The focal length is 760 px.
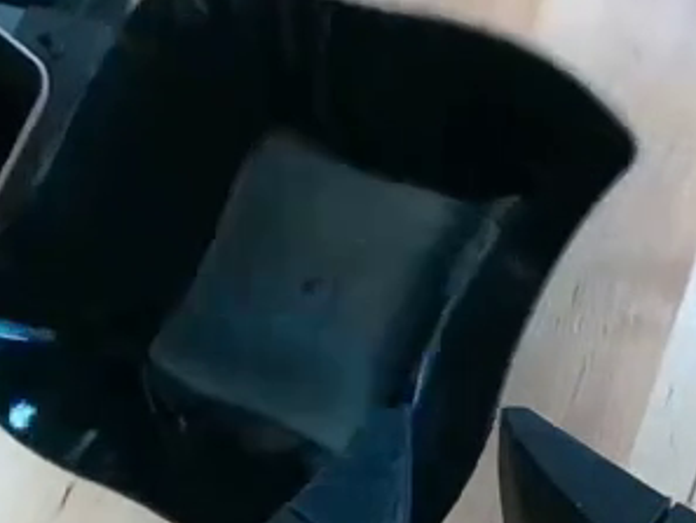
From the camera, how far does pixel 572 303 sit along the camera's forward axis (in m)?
0.134

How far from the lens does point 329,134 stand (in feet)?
0.519

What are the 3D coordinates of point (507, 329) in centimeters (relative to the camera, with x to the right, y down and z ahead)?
(2.9, 1.2, 13.6)

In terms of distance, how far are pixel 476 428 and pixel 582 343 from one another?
0.024m

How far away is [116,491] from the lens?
137mm

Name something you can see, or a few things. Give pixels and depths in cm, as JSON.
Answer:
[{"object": "plate", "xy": [287, 301], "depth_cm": 15.1}]

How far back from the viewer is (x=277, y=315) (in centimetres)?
15.1

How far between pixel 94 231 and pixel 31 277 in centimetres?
1.6

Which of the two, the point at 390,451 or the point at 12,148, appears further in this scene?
the point at 12,148

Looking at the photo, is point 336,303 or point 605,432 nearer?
point 605,432

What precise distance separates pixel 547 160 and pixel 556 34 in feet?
0.094

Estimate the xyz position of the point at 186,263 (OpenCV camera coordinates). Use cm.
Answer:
(-3.3, 0.1, 16.1)

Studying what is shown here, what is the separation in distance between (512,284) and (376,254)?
0.027 metres

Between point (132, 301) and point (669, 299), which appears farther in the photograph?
point (132, 301)

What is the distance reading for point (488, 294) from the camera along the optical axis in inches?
5.46

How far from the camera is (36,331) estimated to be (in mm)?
155

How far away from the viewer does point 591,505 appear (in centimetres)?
7.1

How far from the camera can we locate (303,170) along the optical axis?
159mm
